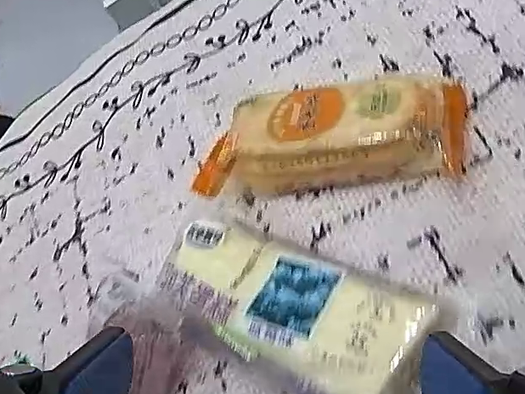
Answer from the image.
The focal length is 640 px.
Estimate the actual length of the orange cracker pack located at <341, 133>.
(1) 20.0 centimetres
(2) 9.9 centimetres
2
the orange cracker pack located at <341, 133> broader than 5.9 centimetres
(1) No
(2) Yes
1
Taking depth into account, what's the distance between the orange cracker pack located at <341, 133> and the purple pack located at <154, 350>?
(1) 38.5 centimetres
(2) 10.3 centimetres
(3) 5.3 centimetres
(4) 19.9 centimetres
2
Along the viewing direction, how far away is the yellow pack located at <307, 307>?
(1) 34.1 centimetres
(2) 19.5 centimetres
2
